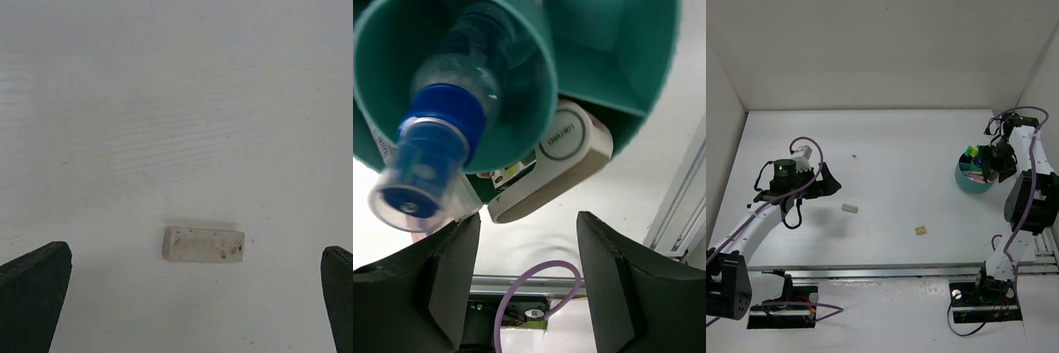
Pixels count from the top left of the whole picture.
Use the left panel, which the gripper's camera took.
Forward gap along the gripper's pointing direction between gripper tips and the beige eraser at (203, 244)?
6.6 cm.
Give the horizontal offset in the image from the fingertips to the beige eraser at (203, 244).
Right 0.2 cm.
